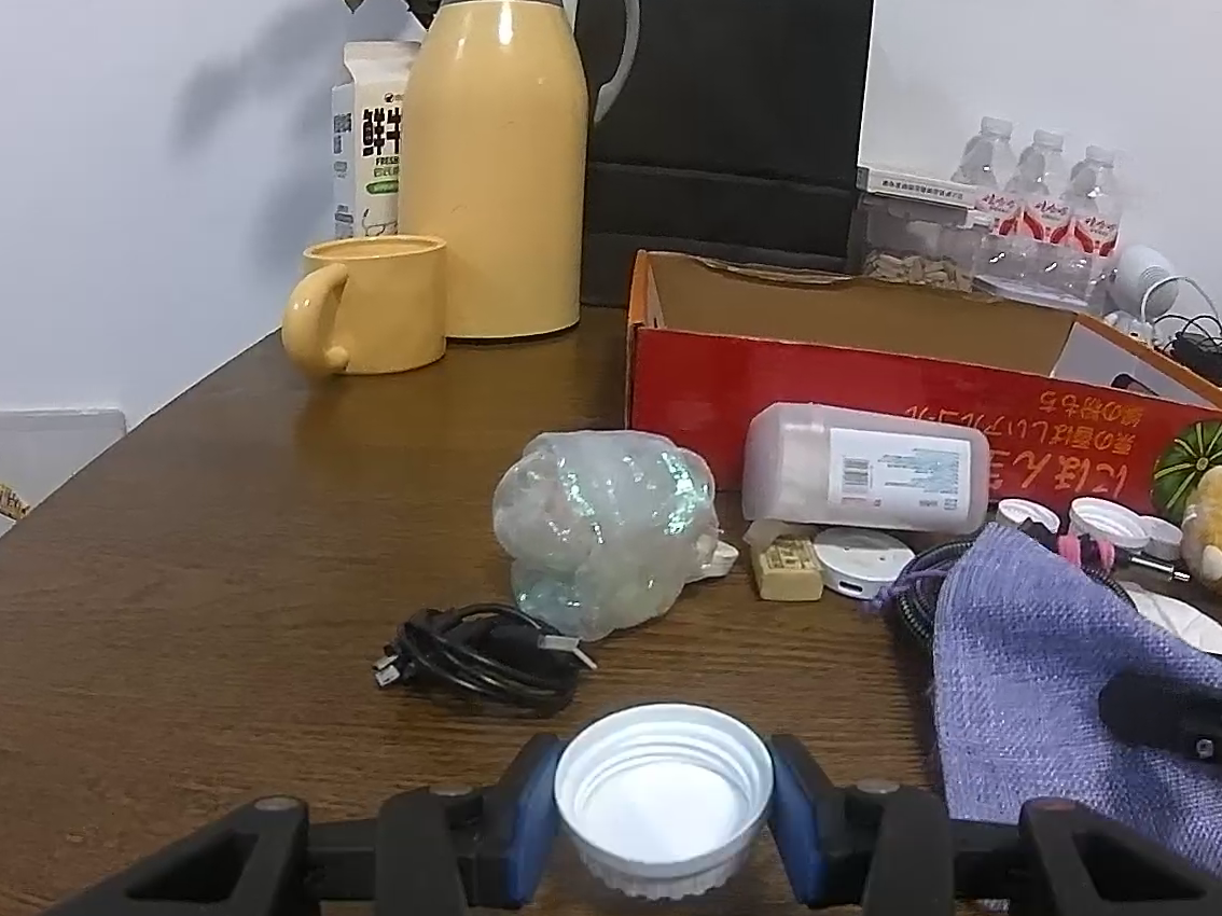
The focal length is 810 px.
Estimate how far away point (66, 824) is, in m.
0.156
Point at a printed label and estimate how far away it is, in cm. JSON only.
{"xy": [873, 477], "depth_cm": 27.3}
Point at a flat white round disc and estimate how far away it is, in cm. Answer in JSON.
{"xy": [861, 560], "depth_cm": 28.4}
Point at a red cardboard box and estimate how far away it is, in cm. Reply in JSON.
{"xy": [888, 382], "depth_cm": 32.2}
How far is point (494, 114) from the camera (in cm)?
47.2
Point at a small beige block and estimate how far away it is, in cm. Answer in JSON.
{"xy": [786, 571], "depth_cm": 27.2}
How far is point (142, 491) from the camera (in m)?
0.318
